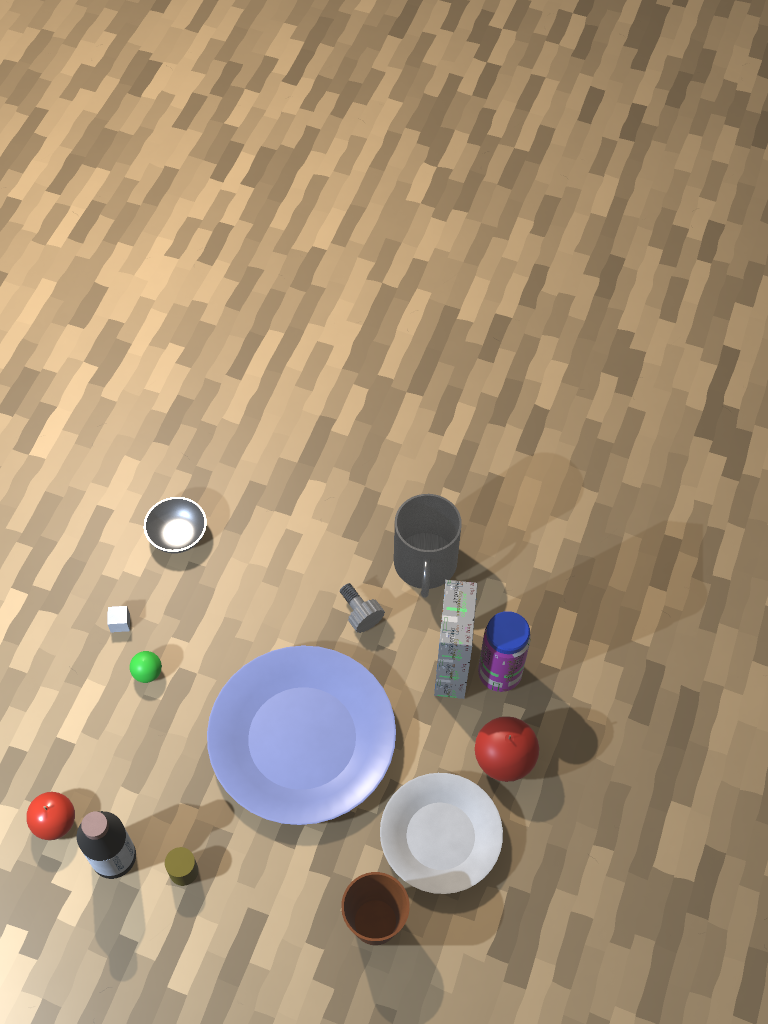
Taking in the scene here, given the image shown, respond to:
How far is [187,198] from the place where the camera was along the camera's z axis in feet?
7.461

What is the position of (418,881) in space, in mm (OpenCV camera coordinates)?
(43, 460, 1695)

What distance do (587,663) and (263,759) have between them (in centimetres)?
45.8

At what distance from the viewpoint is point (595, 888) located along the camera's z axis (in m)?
1.710

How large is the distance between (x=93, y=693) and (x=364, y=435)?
1.806 ft

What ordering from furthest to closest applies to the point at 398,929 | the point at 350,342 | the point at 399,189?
the point at 399,189, the point at 350,342, the point at 398,929

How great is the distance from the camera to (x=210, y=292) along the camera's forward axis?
2.176 meters

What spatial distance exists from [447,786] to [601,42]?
1430 millimetres

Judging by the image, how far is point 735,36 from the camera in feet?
8.122

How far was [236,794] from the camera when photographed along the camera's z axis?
1745mm

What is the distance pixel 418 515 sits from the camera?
6.263 feet

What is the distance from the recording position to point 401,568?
6.226ft

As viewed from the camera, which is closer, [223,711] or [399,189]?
[223,711]

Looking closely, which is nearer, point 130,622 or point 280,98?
point 130,622

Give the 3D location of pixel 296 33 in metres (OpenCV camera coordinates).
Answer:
(-0.159, -0.868, 2.472)

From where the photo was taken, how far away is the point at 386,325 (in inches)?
84.47

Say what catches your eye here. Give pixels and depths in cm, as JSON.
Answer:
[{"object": "box", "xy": [455, 638], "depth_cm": 168.8}, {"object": "bolt", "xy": [361, 609], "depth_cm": 184.8}]

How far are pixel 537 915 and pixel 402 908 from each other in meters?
0.176
